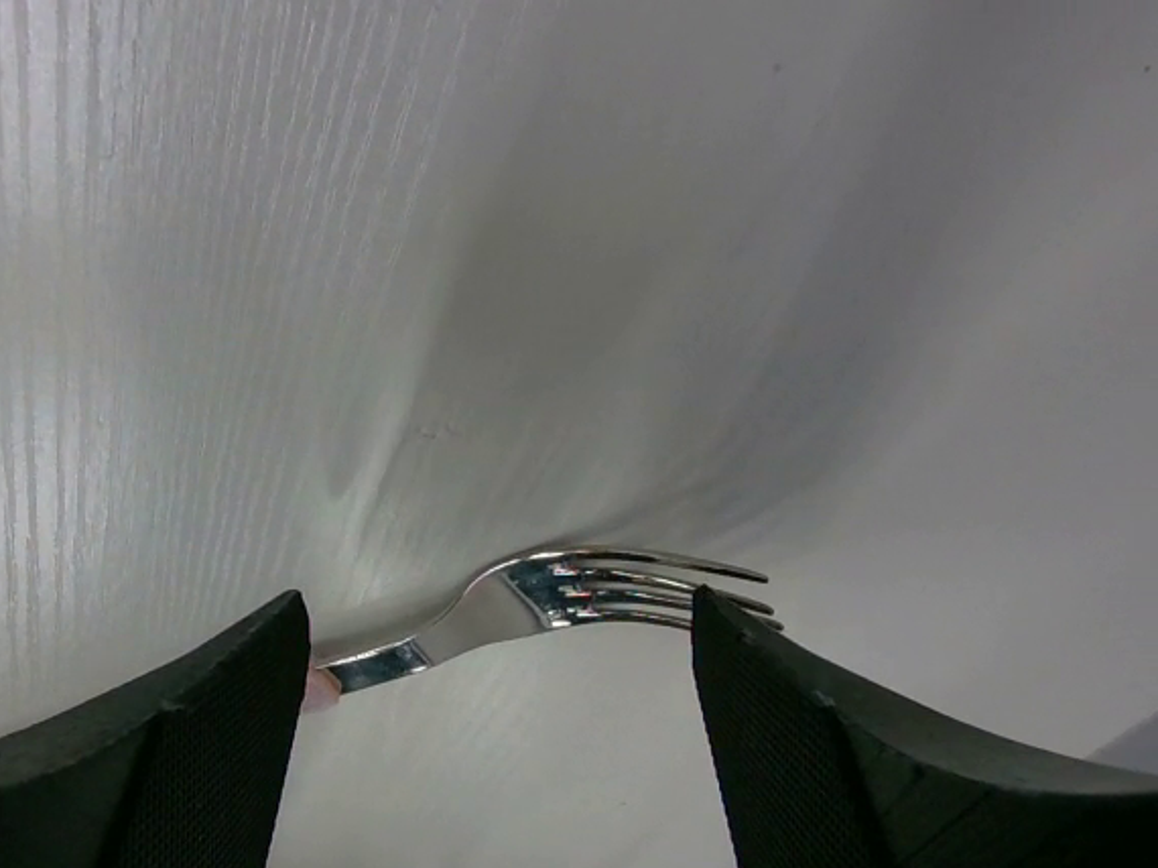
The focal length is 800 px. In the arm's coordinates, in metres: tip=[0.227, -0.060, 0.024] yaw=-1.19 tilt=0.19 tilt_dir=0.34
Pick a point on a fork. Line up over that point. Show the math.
Fork: at (541, 590)
Going straight down, the gripper lands at: (493, 540)
Gap right in the picture ≈ 0.009 m
Gap up in the picture ≈ -0.014 m
Picture right, in the arm's axes = (cos(yaw), sin(yaw)) = (cos(-1.19), sin(-1.19)) = (0.372, -0.928)
Picture up, in the arm's axes = (-sin(yaw), cos(yaw)) = (0.928, 0.372)
Move = gap right * picture right + gap up * picture up = 0.009 * (0.372, -0.928) + (-0.014) * (0.928, 0.372) = (-0.010, -0.014) m
Goal = tip + move = (0.227, -0.060) + (-0.010, -0.014) = (0.217, -0.074) m
Distance to move = sqrt((-0.010)^2 + (-0.014)^2) = 0.017 m
Lined up to begin with (within 0.02 m)? 0.017 < 0.02, so yes
